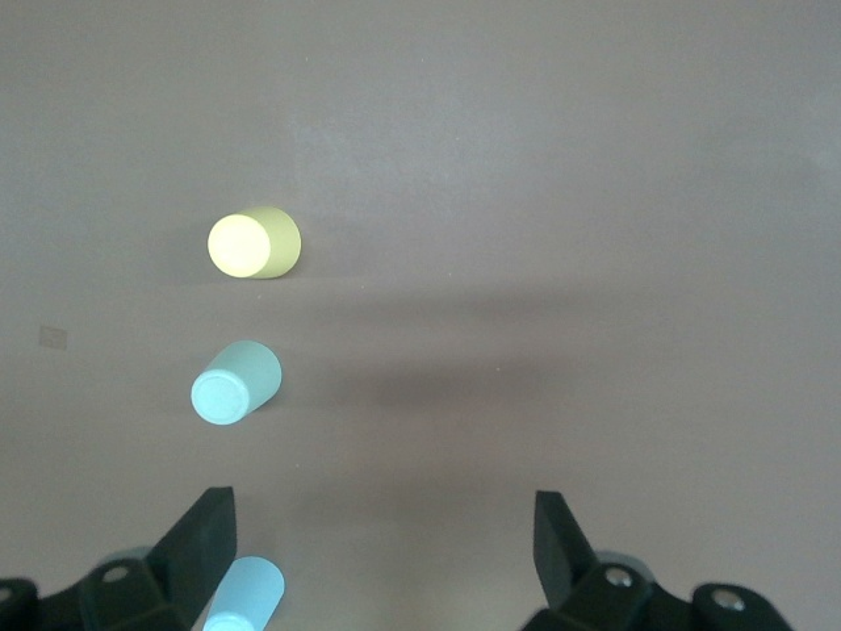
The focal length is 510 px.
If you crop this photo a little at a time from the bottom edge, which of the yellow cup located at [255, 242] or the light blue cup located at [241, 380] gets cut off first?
the light blue cup
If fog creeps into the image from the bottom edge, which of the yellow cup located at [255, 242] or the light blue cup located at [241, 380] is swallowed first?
the light blue cup
